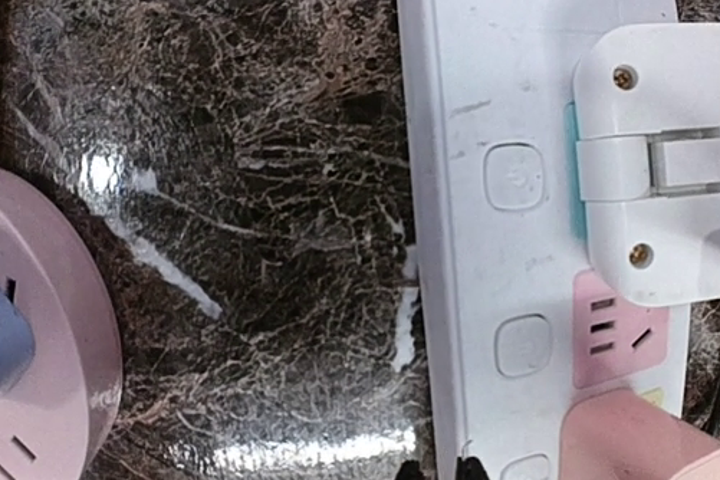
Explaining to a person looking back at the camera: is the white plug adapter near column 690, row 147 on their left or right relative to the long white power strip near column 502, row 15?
left
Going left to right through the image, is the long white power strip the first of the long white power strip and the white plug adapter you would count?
yes
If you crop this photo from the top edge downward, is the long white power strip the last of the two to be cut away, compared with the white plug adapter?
no
